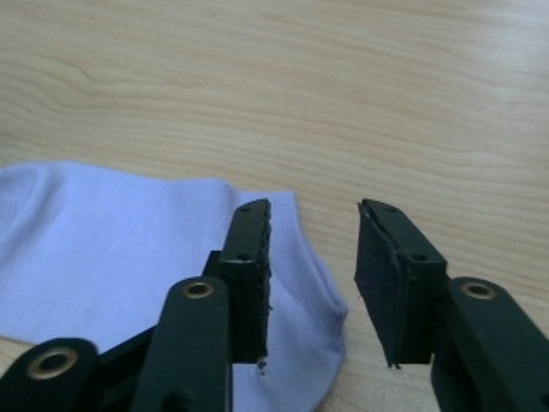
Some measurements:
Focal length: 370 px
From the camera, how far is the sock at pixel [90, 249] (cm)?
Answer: The camera is 15.6 cm from the sock at pixel [90, 249].
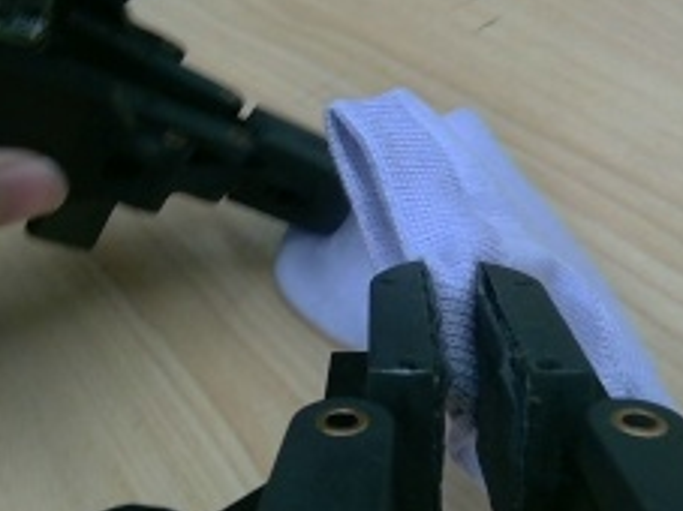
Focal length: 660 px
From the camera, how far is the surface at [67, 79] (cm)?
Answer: The camera is 14.8 cm from the surface at [67, 79].
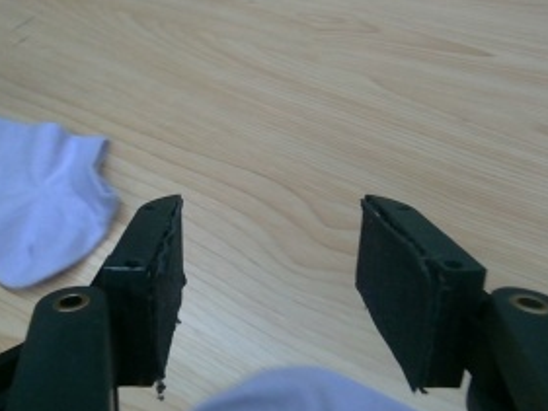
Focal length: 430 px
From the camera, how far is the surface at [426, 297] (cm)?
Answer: The camera is 7.5 cm from the surface at [426, 297].
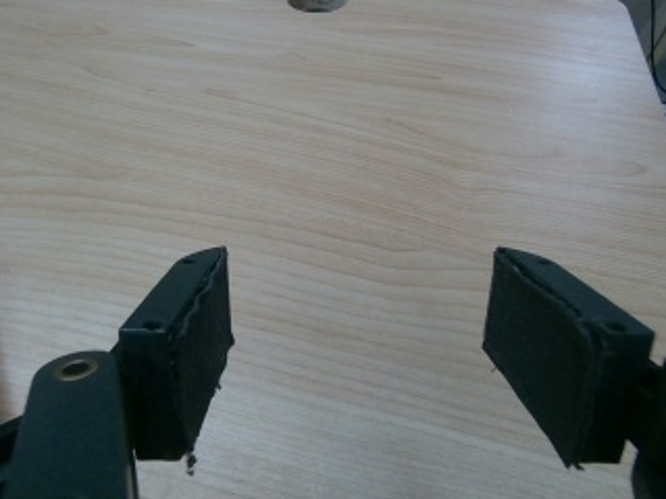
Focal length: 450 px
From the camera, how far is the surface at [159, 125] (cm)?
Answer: The camera is 25.8 cm from the surface at [159, 125].
